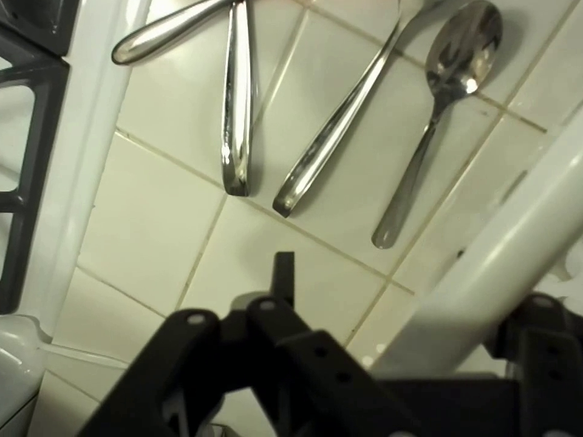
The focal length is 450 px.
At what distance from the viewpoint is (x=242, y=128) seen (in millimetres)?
255

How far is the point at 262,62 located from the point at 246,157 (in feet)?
0.174

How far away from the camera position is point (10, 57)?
28.6cm

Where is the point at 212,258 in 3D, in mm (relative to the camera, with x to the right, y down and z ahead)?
(-53, 27, 300)

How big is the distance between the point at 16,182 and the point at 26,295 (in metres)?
0.096

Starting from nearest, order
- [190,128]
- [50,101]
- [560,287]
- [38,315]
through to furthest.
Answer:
[560,287], [190,128], [50,101], [38,315]

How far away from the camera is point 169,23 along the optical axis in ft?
0.803

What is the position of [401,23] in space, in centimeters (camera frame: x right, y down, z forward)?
(5.3, -9.4, 21.5)

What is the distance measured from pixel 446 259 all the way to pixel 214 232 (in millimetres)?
145

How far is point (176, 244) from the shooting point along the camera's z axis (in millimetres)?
305

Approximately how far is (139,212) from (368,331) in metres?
0.172

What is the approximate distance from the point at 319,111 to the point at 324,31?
40mm

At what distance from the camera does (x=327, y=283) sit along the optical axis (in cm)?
28.2

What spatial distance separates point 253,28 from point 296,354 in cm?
19.9

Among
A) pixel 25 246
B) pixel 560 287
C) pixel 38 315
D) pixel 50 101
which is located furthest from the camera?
pixel 38 315

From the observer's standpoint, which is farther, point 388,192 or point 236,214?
point 236,214

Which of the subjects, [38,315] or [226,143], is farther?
[38,315]

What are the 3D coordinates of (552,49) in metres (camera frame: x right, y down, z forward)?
(0.120, -0.078, 0.204)

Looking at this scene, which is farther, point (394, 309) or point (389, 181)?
point (394, 309)

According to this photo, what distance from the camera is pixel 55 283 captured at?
357 mm

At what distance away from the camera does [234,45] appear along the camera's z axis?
0.792 feet

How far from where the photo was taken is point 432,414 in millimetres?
81

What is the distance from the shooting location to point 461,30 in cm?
19.5
